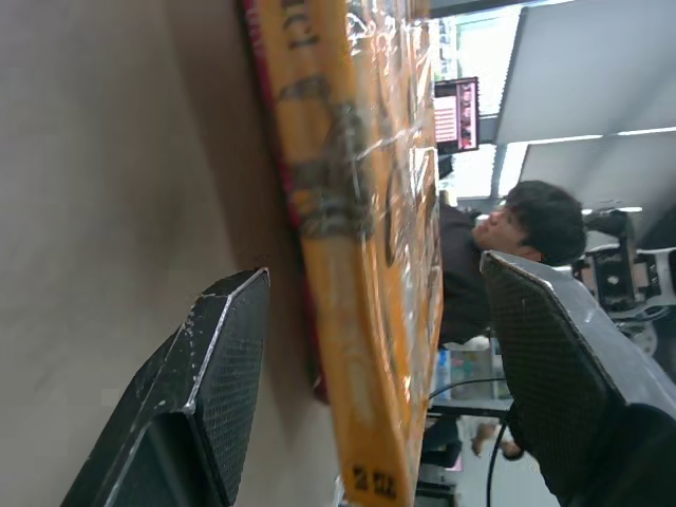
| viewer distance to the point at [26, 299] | 8 centimetres |
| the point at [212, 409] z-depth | 6 centimetres |
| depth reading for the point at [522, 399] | 8 centimetres |
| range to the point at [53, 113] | 8 centimetres |
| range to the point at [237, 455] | 8 centimetres |
